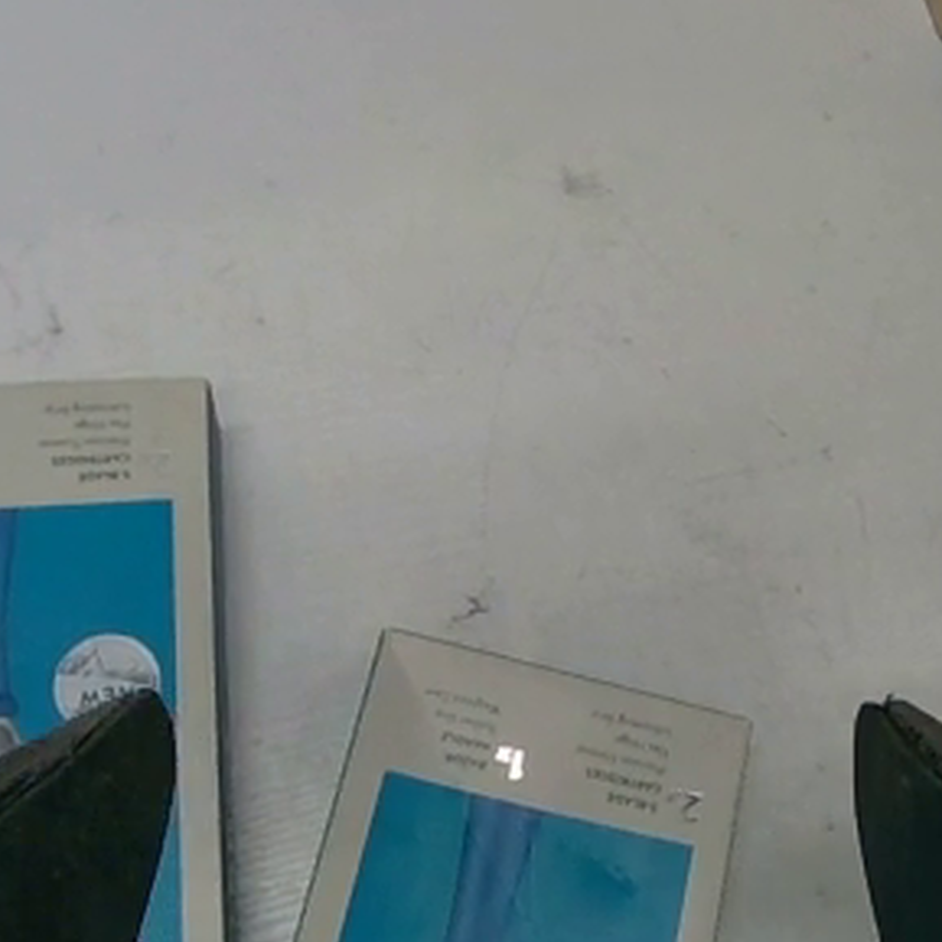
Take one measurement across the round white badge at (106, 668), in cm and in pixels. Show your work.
Actual span ≈ 2.8 cm
Endpoints: (53, 686), (152, 653)
Span in the image = √((152 - 53)² + (686 - 653)²) = 104 px
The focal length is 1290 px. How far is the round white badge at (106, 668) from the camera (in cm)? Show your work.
Depth = focal length × actual span / span in the image = 1290 × 2.8 / 104 = 34.7 cm
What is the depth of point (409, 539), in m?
0.416
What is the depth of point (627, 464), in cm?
43.7
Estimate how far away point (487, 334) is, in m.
0.447
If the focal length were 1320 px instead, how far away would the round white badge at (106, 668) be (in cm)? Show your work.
Depth = focal length × actual span / span in the image = 1320 × 2.8 / 104 = 35.5 cm
